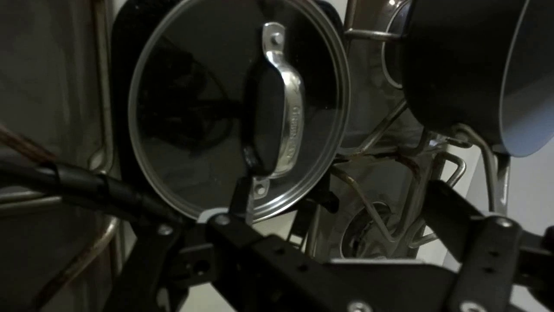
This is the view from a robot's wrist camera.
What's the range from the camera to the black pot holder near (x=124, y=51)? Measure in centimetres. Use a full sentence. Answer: The black pot holder near (x=124, y=51) is at a depth of 17.2 cm.
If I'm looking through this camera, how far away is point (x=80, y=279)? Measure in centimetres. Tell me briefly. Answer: From the lens, point (x=80, y=279) is about 20.9 cm away.
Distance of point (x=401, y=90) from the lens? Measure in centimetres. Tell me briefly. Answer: In camera coordinates, point (x=401, y=90) has a depth of 31.7 cm.
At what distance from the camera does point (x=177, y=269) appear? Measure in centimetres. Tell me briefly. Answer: The distance between the lens and point (x=177, y=269) is 10.7 cm.
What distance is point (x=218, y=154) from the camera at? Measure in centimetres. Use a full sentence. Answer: From the look of it, point (x=218, y=154) is 22.2 cm from the camera.
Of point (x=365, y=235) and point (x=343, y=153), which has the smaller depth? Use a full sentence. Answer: When point (x=365, y=235) and point (x=343, y=153) are compared by distance to the camera, the closer is point (x=343, y=153).
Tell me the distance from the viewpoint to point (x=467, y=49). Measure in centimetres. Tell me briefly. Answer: The distance between the lens and point (x=467, y=49) is 19.6 cm.
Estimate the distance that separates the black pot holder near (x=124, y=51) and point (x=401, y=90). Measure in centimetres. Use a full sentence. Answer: As the crow flies, the black pot holder near (x=124, y=51) to point (x=401, y=90) is 25.2 cm.
